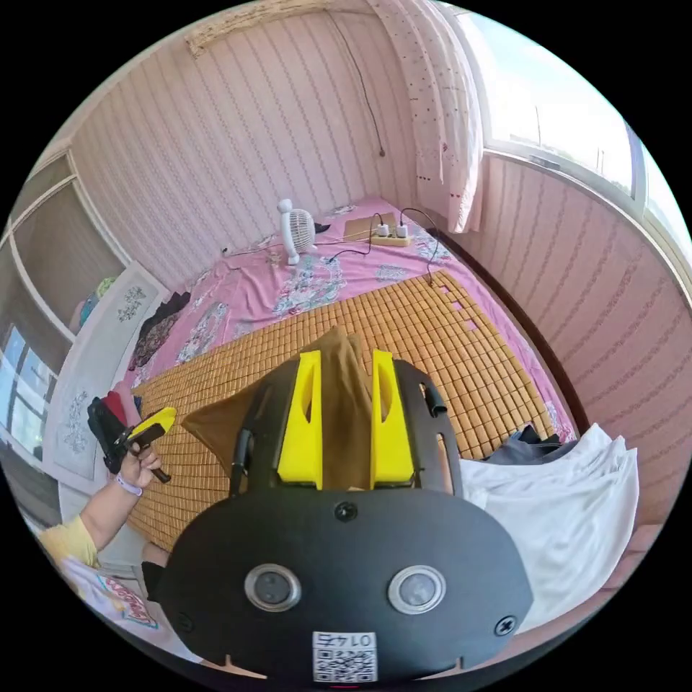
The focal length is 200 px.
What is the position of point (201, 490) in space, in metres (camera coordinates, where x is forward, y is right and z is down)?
(0.415, -0.424, 0.402)

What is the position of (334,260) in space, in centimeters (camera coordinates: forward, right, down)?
(87.1, -5.8, -42.0)

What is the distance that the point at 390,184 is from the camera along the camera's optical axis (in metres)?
1.28

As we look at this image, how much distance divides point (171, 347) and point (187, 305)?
421 millimetres

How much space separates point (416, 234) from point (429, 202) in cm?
78.9

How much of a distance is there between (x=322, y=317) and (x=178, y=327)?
103.7 cm

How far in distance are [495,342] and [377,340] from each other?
1.067 feet

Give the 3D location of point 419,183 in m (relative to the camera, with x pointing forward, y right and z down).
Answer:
(1.210, 0.576, -1.339)

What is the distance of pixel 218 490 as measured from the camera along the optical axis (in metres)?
0.41

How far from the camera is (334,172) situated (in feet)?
3.79

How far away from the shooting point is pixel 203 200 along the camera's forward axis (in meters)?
1.05

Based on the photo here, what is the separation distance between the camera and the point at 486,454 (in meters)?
0.32

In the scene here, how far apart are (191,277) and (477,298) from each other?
2150 mm

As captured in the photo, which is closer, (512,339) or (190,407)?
(512,339)

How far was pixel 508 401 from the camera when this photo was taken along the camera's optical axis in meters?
0.36

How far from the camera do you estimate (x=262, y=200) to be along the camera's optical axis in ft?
3.94

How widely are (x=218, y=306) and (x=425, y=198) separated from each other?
165.5cm

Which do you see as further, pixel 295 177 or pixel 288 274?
pixel 295 177

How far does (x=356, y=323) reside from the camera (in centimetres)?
61.7

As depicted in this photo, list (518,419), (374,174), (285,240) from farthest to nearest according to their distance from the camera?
(374,174) → (285,240) → (518,419)

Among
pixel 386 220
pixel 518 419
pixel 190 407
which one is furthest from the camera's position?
pixel 386 220

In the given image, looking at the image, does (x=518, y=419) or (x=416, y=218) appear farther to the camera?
(x=416, y=218)

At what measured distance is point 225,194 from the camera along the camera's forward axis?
3.551 feet
